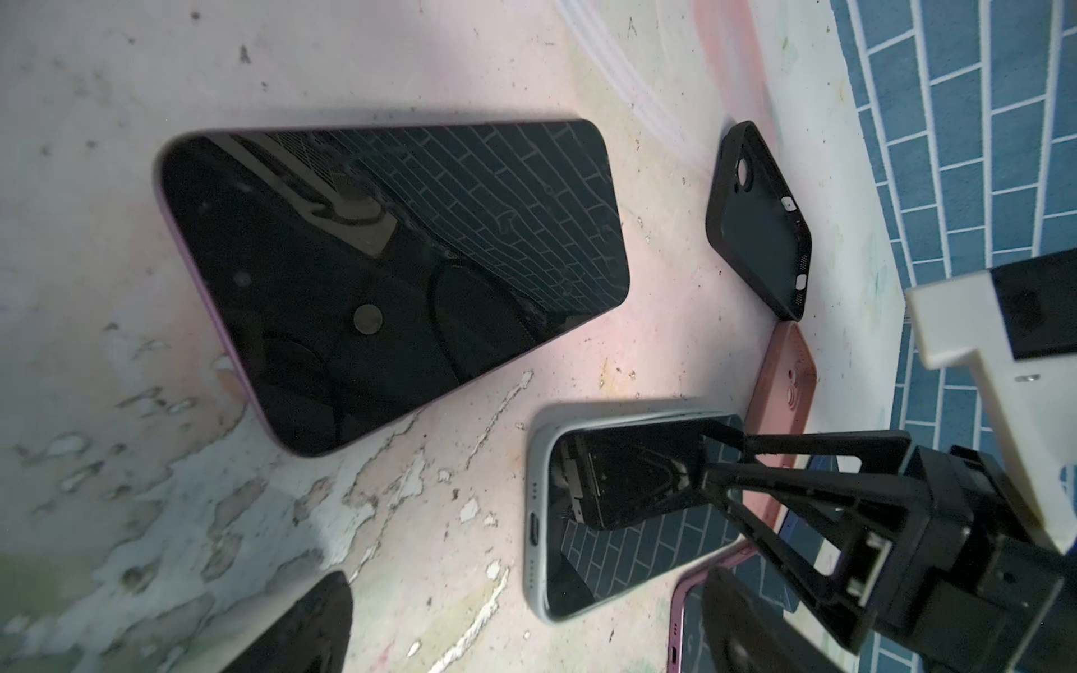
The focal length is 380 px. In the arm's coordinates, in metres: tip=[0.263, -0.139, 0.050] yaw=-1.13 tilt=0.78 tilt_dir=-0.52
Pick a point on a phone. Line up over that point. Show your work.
Phone: pixel (390, 258)
Going straight down, the gripper lands at: (441, 526)
Error right in the image ≈ -0.017 m
Error up in the image ≈ 0.079 m
Image right, in the arm's axes = (cos(yaw), sin(yaw)) = (cos(-1.13), sin(-1.13)) = (0.427, -0.904)
Image up, in the arm's axes = (-sin(yaw), cos(yaw)) = (0.904, 0.427)
Move = error right × image right + error up × image up = -0.017 × (0.427, -0.904) + 0.079 × (0.904, 0.427) = (0.064, 0.049) m
New position = tip + move = (0.263, -0.139) + (0.064, 0.049) = (0.327, -0.090) m
Length of the move = √(0.064² + 0.049²) = 0.081 m
Already lined up (within 0.02 m)? 0.081 ≥ 0.02, so no
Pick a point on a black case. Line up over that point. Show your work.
Black case: pixel (757, 232)
Going straight down, the gripper lands at: (441, 526)
Error right in the image ≈ 0.237 m
Error up in the image ≈ 0.129 m
Image right, in the arm's axes = (cos(yaw), sin(yaw)) = (cos(-1.13), sin(-1.13)) = (0.427, -0.904)
Image up, in the arm's axes = (-sin(yaw), cos(yaw)) = (0.904, 0.427)
Move = error right × image right + error up × image up = 0.237 × (0.427, -0.904) + 0.129 × (0.904, 0.427) = (0.218, -0.159) m
New position = tip + move = (0.263, -0.139) + (0.218, -0.159) = (0.481, -0.298) m
Length of the move = √(0.218² + (-0.159)²) = 0.270 m
Already lined up (within 0.02 m)? 0.270 ≥ 0.02, so no
